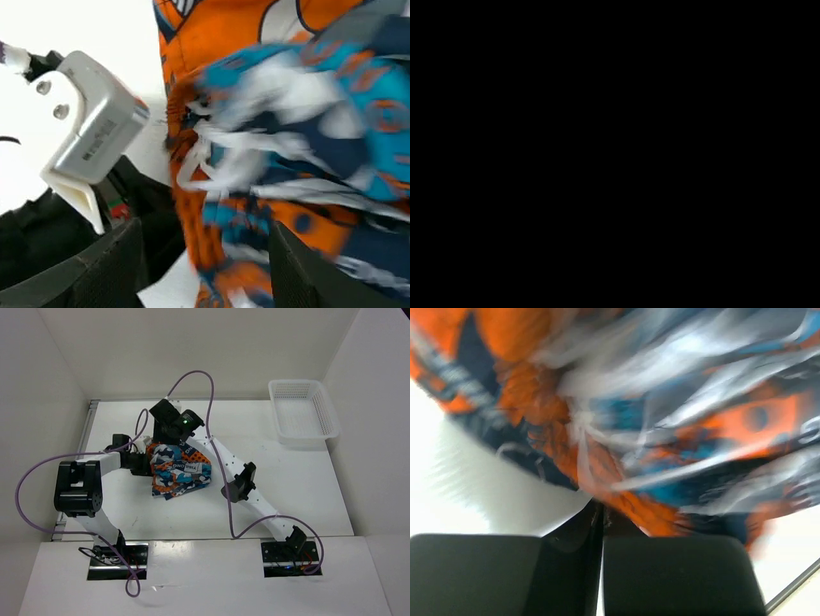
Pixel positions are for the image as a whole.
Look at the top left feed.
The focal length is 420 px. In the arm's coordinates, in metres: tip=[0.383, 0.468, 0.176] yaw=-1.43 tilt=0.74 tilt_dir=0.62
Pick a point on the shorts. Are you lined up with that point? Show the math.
Shorts: at (383, 124)
Where the gripper would land if lowered vertically: (284, 169)
Error right in the image ≈ 0.053 m
Error up in the image ≈ 0.030 m
Image right, in the arm's axes = (cos(yaw), sin(yaw)) = (cos(-1.43), sin(-1.43)) = (0.140, -0.990)
Image up, in the arm's axes = (-sin(yaw), cos(yaw)) = (0.990, 0.140)
Move = error right * image right + error up * image up = 0.053 * (0.140, -0.990) + 0.030 * (0.990, 0.140) = (0.037, -0.048) m
Target = tip + move = (0.383, 0.468) + (0.037, -0.048) = (0.420, 0.420) m
Distance to move = sqrt(0.037^2 + (-0.048)^2) = 0.061 m
Lined up (within 0.02 m)? 0.061 >= 0.02, so no
